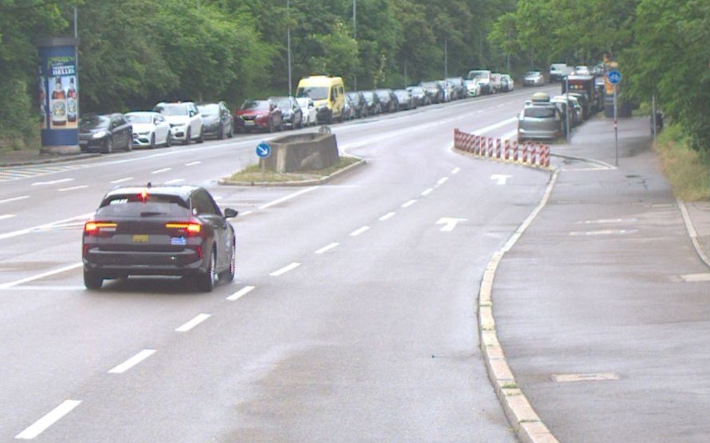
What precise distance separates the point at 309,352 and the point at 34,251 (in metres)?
20.3

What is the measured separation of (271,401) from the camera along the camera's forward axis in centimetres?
2192

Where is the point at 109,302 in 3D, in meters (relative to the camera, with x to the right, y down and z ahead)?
(-3.11, 1.02, 34.77)

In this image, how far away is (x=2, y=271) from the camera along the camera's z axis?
137 feet

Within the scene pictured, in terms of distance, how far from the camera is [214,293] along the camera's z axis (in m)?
35.9

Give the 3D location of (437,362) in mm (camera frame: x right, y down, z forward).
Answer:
(784, 1337, 26386)

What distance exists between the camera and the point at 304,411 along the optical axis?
2093 cm

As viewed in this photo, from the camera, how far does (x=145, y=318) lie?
3197 centimetres

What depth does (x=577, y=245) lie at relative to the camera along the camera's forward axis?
1976 inches

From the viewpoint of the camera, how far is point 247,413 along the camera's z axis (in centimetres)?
2030

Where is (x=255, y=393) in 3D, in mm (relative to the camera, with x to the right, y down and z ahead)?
(-803, 1391, 22332)

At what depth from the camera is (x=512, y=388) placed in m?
23.4

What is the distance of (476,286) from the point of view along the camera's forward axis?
133 feet
